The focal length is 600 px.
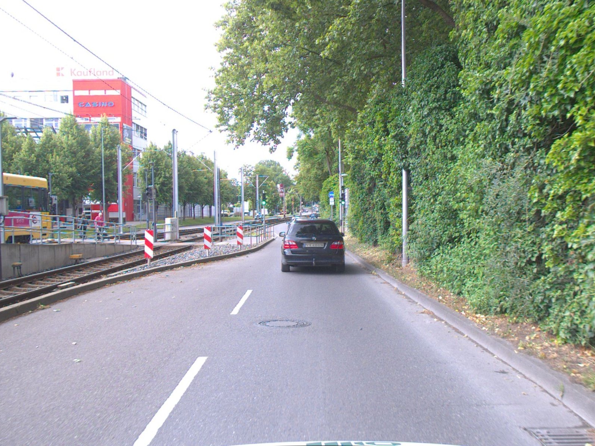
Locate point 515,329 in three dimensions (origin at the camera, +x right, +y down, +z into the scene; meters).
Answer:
(2.60, 1.21, 7.08)

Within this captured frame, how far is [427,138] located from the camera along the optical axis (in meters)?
12.6

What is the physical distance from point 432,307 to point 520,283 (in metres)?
3.13

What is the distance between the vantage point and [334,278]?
15.0 metres

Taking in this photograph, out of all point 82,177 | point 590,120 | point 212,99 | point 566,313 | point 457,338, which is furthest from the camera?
point 82,177

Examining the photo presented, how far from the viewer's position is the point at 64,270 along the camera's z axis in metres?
17.7

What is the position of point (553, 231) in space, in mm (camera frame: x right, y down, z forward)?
(2597, 83, 5993)

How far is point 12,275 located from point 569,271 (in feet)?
51.3

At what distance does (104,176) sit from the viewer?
71.6 metres

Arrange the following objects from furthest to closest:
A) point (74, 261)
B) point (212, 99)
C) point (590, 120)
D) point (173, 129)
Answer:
point (173, 129), point (212, 99), point (74, 261), point (590, 120)

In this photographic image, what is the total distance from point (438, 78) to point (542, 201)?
22.6 feet

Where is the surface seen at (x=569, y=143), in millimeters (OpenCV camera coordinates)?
(2491, -693, 5400)

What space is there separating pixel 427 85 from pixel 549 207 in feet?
20.9

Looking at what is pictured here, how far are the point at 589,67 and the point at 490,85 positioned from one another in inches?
85.5

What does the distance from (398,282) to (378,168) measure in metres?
5.42

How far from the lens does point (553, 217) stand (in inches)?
249

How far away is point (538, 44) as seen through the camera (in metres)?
5.50

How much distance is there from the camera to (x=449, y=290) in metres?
11.0

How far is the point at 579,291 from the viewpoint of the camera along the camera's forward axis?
5899 millimetres

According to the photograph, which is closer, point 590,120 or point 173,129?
point 590,120

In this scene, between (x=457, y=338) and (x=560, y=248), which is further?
(x=457, y=338)

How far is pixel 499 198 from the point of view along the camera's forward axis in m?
7.40
